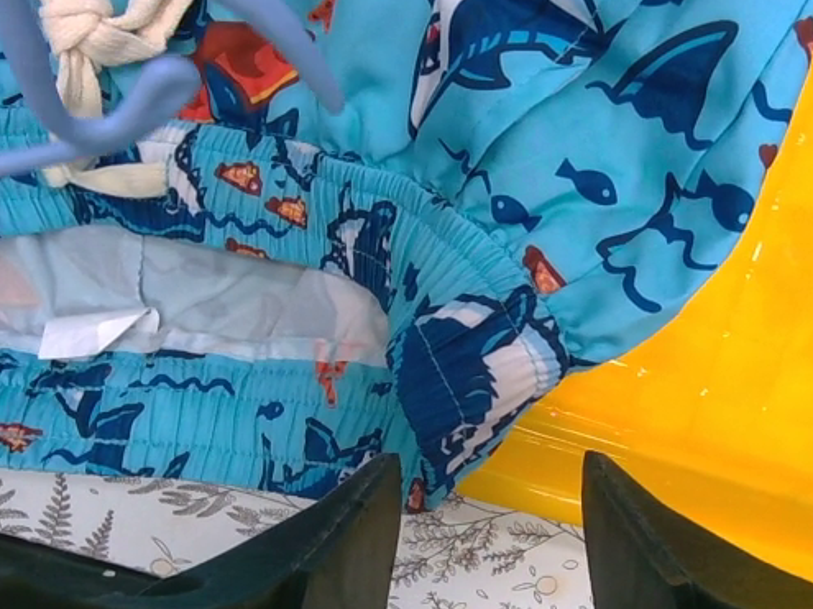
### Are the gripper fingertips closer than 0.4 m to the white drawstring?
Yes.

